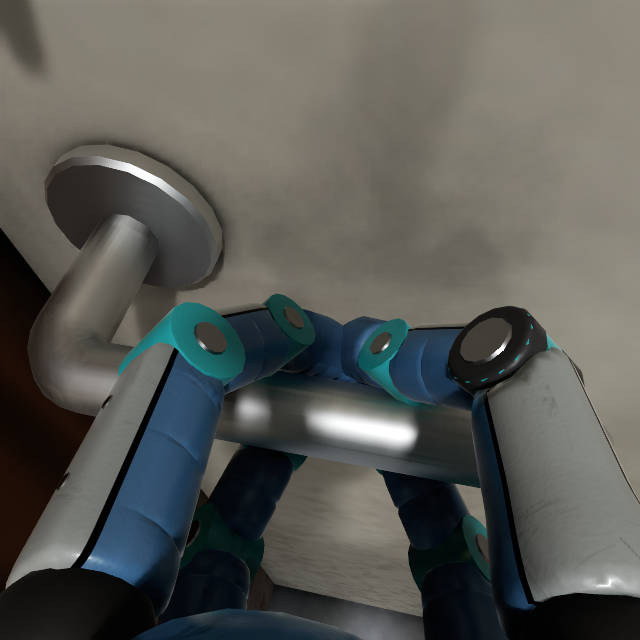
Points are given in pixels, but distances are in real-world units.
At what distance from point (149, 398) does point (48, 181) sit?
0.101 m

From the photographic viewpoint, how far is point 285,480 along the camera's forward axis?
11.4 centimetres

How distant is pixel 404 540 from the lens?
1.416 ft

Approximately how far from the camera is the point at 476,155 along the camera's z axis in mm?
109

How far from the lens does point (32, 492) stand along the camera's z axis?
0.203 meters

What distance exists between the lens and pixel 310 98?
0.345 ft

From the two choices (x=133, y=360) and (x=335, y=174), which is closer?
(x=133, y=360)

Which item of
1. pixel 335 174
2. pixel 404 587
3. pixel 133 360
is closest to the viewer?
pixel 133 360

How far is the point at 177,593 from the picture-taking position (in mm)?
92

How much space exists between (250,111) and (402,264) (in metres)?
0.060

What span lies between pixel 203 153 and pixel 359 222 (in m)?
0.045

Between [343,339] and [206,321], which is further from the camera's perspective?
[343,339]

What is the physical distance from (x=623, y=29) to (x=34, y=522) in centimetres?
25.4

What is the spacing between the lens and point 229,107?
0.111 meters

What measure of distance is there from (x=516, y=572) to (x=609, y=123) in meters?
0.091

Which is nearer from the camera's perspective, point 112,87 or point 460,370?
point 460,370

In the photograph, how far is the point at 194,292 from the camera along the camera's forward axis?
0.175 m

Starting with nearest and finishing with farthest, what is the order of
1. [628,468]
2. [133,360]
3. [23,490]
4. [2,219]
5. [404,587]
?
[133,360]
[2,219]
[23,490]
[628,468]
[404,587]

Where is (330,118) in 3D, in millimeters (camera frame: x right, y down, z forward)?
(2, -45, 108)

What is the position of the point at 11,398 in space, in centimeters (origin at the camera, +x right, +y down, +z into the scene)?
(-11.9, 3.0, 18.5)

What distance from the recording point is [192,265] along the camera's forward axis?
0.149m

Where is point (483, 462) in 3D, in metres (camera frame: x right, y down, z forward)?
(0.021, 0.018, 0.060)

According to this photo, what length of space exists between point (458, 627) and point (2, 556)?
185 millimetres
